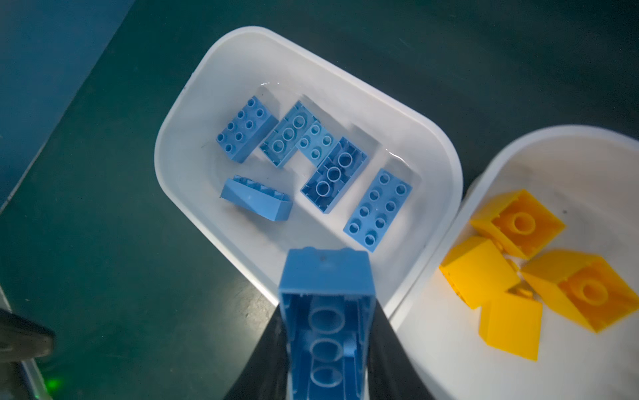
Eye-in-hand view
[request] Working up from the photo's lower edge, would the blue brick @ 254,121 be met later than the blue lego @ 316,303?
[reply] Yes.
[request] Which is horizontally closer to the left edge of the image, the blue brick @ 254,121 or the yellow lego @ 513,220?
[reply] The blue brick.
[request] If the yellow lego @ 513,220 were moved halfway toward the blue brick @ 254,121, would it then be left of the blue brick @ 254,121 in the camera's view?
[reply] No.
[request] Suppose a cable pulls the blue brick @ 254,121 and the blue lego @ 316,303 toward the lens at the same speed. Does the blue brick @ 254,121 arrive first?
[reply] No.
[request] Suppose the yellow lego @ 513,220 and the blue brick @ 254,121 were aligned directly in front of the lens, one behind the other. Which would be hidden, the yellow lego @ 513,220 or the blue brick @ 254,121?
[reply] The blue brick.
